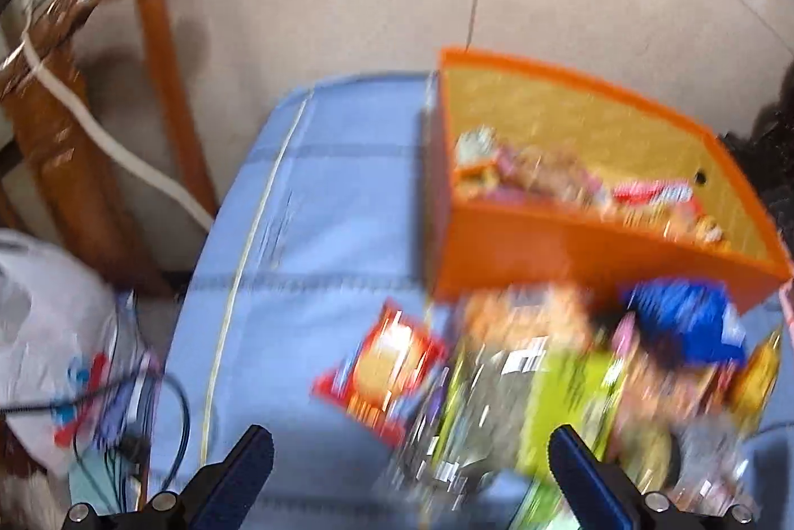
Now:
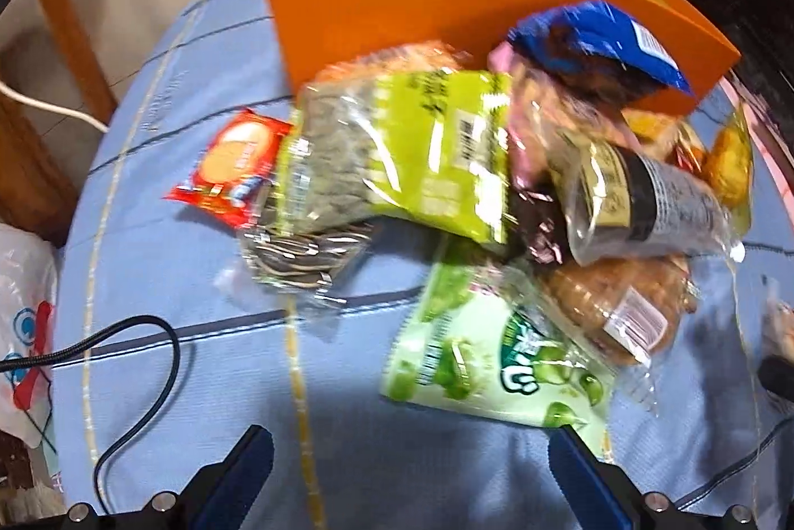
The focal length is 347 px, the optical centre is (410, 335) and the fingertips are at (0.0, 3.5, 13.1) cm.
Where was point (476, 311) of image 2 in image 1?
[557, 528]
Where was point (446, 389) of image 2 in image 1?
out of view
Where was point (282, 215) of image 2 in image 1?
[438, 458]
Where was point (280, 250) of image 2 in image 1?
[427, 475]
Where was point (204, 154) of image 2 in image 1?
[353, 356]
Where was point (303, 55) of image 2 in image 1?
[460, 273]
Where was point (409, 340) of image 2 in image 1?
out of view
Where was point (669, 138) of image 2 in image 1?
[714, 371]
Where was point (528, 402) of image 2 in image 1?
out of view
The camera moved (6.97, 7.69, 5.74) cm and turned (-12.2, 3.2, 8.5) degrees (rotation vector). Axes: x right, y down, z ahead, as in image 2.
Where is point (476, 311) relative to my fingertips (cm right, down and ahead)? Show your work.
In image 1: (557, 528)
Lens distortion: too large to triangulate
Depth by eye ≈ 14.9 cm
Right of the camera = (x - centre x) * depth / focal length = (476 - 410) * 14.9 / 347 = 2.8 cm
Down from the camera = (y - centre y) * depth / focal length = (311 - 335) * 14.9 / 347 = -1.0 cm
Offset = (right, down, depth) - fingertips = (2.8, -1.0, 14.9) - (0.0, 3.5, 13.1) = (2.8, -4.5, 1.8) cm
Would the fingertips close on that exact spot? no
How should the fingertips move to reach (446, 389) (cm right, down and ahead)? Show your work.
In image 1: out of view, so can't triangulate
Depth by eye ≈ 14.8 cm
Right of the camera = (x - centre x) * depth / focal length = (446 - 410) * 14.8 / 347 = 1.5 cm
Down from the camera = (y - centre y) * depth / focal length = (389 - 335) * 14.8 / 347 = 2.3 cm
Offset = (right, down, depth) - fingertips = (1.5, 2.3, 14.8) - (0.0, 3.5, 13.1) = (1.5, -1.2, 1.7) cm
Would the fingertips close on that exact spot? no
